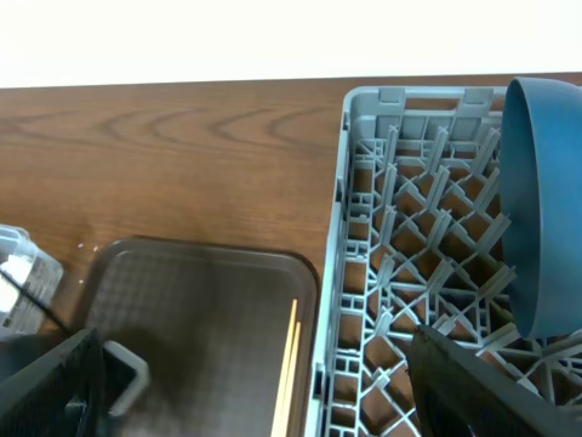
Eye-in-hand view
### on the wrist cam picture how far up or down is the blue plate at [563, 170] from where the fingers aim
Up: 0.3 centimeters.

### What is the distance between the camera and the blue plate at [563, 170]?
About 22.2 centimeters.

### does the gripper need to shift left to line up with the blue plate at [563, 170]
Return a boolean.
False

